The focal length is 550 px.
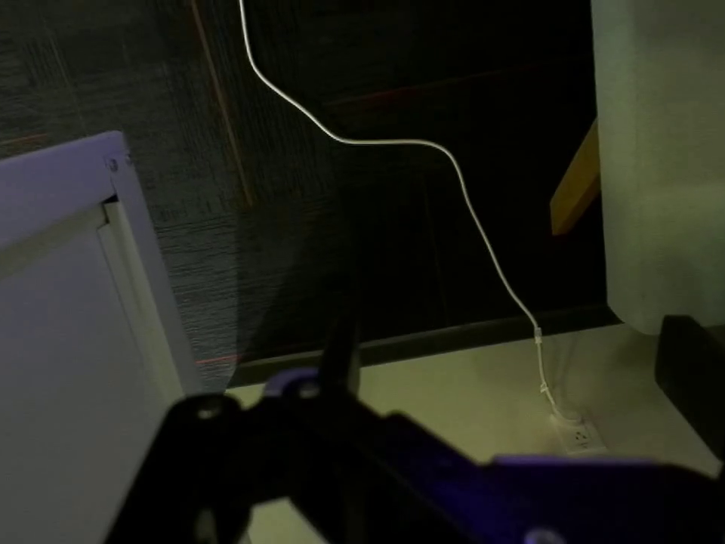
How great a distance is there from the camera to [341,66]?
3.995ft

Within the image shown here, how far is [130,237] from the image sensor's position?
364mm

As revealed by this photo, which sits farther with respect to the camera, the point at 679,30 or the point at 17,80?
the point at 17,80

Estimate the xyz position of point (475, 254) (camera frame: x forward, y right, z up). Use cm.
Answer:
(135.0, 27.9, 4.4)

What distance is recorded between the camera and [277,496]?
0.116 metres

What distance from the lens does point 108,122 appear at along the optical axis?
1306 mm

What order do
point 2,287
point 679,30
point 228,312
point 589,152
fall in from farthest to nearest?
1. point 228,312
2. point 589,152
3. point 679,30
4. point 2,287

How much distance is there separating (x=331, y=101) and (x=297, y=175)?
188 millimetres

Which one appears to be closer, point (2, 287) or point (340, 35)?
point (2, 287)

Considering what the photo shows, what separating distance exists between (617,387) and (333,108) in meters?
0.849

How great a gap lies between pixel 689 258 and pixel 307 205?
2.698ft

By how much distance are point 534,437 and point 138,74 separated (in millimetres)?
1128

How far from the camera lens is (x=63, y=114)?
130.7 centimetres

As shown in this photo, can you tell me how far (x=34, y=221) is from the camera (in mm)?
276

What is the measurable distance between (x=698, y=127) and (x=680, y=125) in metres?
0.027

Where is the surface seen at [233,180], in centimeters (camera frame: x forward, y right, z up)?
(133.1, -30.1, 21.4)

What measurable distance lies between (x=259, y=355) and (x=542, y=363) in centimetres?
72.9

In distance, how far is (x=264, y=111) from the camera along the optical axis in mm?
1267

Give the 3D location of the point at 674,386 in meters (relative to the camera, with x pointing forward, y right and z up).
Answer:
(0.145, 0.085, -0.031)

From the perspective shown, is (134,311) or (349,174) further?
(349,174)

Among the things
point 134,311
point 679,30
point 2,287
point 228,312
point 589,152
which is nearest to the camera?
point 2,287

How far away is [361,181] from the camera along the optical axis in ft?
4.288

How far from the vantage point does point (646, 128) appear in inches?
31.40
